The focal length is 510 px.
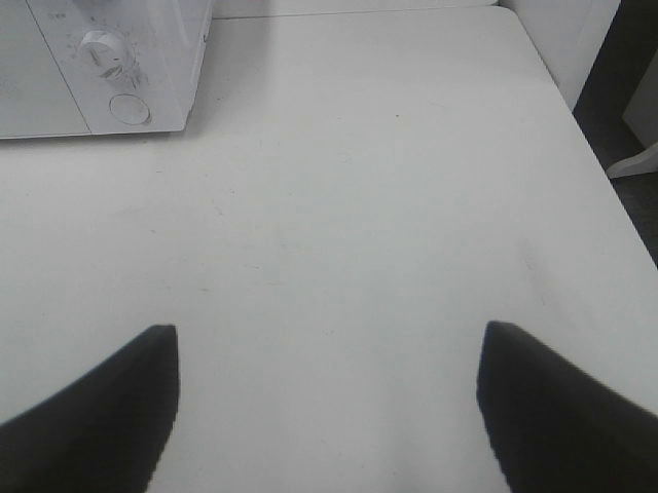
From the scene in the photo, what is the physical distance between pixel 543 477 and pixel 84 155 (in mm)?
524

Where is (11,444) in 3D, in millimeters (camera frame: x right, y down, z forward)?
(-43, 30, 70)

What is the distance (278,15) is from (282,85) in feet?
0.508

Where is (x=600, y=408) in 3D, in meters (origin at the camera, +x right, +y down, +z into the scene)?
(0.042, 0.028, 0.081)

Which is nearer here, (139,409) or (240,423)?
(139,409)

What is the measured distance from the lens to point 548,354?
101mm

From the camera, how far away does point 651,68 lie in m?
1.367

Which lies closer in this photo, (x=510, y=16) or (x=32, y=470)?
(x=32, y=470)

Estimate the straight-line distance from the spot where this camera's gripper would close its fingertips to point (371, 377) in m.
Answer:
0.251

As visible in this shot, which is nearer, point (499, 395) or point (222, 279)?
point (499, 395)

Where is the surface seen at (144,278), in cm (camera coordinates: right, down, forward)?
(-15.0, 4.3, 41.9)

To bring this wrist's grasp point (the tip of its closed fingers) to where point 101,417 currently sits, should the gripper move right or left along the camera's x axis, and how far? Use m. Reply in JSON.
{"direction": "left", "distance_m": 0.036}

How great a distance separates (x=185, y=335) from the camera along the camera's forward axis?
0.385 metres

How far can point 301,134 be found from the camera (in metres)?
0.531

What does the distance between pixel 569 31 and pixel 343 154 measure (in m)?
0.282

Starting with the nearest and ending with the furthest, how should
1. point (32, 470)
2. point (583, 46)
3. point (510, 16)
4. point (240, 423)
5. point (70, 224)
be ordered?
point (32, 470) → point (240, 423) → point (70, 224) → point (583, 46) → point (510, 16)

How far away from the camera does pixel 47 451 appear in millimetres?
68

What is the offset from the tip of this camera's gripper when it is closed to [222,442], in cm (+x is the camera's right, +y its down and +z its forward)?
(-6.9, 10.9, 21.5)

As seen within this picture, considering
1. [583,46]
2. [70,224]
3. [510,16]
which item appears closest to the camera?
[70,224]

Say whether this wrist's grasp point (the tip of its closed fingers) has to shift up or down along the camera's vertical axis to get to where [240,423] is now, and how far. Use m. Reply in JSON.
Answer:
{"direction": "down", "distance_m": 0.099}

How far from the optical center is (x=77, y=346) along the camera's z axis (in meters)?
0.383

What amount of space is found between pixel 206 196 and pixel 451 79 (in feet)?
1.018

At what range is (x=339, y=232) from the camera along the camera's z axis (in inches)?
17.48

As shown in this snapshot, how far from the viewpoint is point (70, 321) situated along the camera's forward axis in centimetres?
39.6

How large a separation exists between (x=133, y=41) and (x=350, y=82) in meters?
0.241

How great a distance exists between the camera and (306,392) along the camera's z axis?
35.3 cm

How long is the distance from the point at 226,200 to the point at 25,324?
0.609 ft
